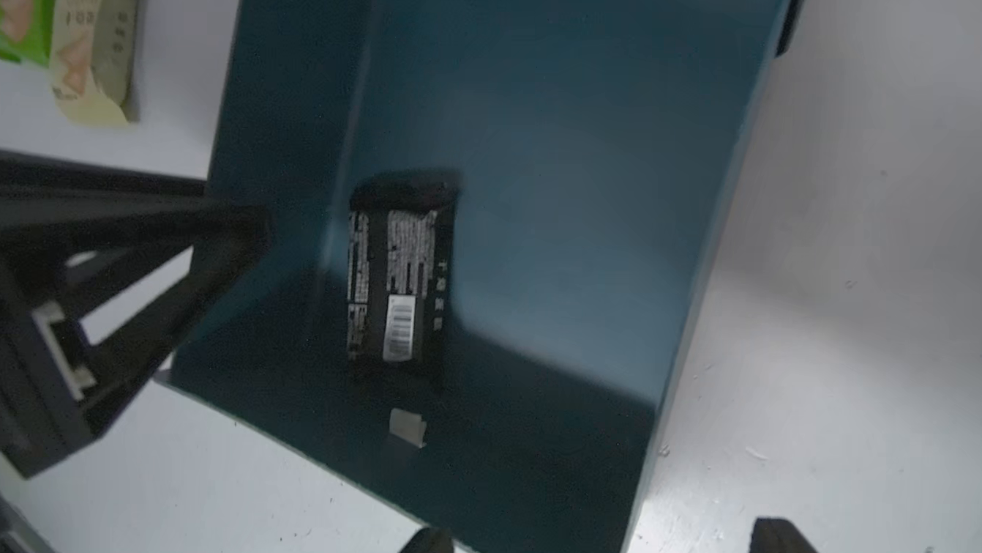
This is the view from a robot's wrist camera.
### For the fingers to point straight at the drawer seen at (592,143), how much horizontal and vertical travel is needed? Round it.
0.01 m right / 0.03 m up.

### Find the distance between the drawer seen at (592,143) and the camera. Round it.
0.20 m.

